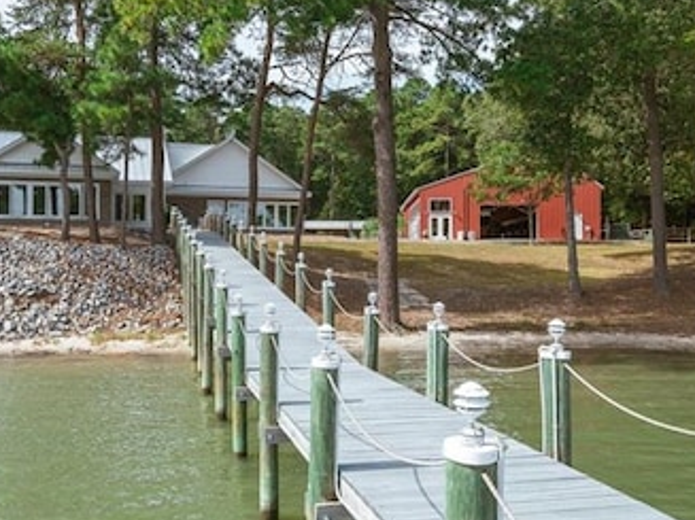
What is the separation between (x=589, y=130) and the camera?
2631 centimetres

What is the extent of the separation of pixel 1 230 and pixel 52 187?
17.4 ft

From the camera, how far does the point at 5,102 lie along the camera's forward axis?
23.7 meters

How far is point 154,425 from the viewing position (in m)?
12.5

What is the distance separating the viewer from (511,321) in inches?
940

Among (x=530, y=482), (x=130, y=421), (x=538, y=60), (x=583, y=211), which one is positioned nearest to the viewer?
(x=530, y=482)

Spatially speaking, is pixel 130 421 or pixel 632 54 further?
pixel 632 54

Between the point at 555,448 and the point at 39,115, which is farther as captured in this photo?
the point at 39,115

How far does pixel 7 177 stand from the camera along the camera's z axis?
3309cm

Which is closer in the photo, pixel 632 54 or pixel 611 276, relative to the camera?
pixel 632 54

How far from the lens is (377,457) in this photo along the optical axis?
22.0 feet

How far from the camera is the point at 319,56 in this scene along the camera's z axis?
2727cm

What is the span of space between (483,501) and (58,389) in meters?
13.1

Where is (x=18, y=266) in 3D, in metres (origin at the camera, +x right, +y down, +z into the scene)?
(-9.84, 0.19, 24.39)

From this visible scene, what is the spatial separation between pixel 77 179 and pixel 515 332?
20.0 metres

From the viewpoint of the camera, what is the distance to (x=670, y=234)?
49.8 meters

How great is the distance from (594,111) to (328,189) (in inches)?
1548

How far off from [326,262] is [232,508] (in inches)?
843

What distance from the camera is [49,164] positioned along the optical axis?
88.4 feet

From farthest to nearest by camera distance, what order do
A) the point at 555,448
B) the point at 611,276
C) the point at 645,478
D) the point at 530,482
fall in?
the point at 611,276, the point at 645,478, the point at 555,448, the point at 530,482

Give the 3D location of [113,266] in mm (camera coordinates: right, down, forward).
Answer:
(-7187, 196, 25322)

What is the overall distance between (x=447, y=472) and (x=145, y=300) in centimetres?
2083

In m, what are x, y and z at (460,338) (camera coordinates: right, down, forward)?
(2.84, 2.01, 21.83)
